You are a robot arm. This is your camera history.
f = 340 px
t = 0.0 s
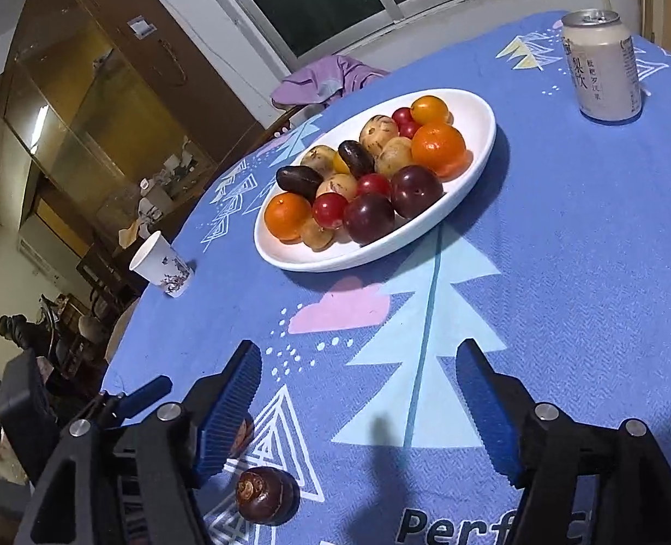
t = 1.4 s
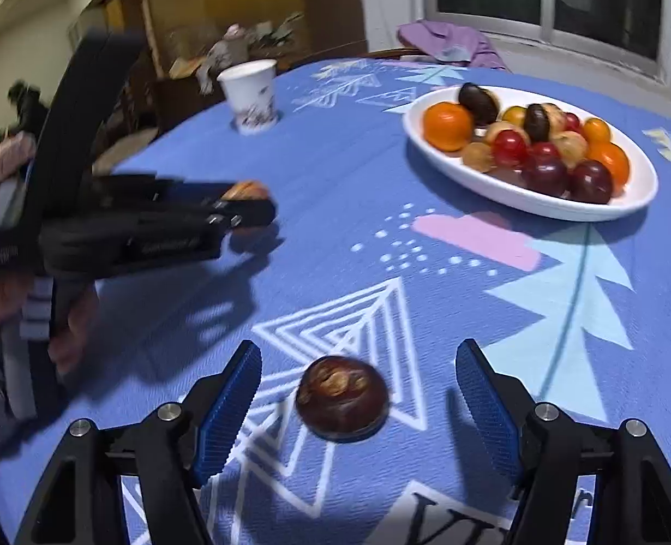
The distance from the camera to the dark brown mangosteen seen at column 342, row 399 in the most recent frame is 5 in.
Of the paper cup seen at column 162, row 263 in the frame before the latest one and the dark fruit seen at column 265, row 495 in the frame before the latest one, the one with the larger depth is the paper cup.
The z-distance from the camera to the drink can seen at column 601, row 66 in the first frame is 6 in.
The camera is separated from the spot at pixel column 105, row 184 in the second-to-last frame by 61 in.
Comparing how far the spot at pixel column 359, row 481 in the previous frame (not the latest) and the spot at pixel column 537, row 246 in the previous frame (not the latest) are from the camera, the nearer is the spot at pixel column 359, row 481 in the previous frame (not the latest).
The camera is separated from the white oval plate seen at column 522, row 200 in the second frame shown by 8 in.
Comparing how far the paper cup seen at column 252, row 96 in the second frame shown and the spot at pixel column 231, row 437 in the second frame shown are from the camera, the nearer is the spot at pixel column 231, row 437 in the second frame shown.
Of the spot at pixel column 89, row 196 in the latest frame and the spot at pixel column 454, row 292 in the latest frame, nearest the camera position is the spot at pixel column 89, row 196 in the latest frame.
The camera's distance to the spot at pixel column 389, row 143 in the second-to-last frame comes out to 11 in.
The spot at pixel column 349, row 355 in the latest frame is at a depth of 6 in.
